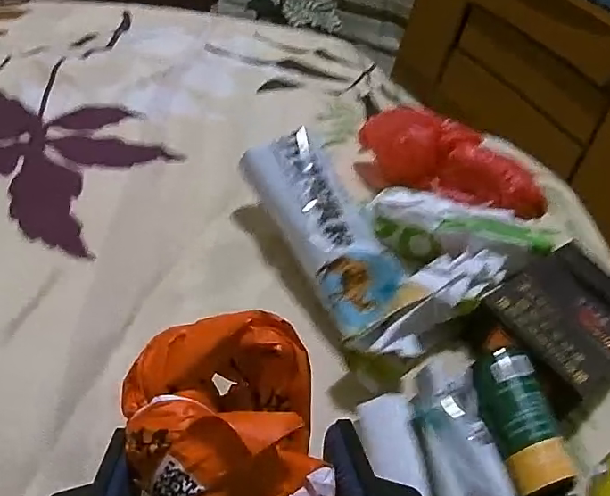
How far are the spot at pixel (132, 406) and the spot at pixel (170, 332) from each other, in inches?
About 0.7 inches
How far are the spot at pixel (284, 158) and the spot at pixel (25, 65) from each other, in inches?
About 7.5 inches
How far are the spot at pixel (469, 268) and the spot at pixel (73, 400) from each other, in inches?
About 5.9 inches
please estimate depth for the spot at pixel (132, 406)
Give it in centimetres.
About 10.7 centimetres
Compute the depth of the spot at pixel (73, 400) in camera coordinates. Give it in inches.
About 5.5 inches
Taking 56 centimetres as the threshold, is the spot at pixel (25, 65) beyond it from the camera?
No
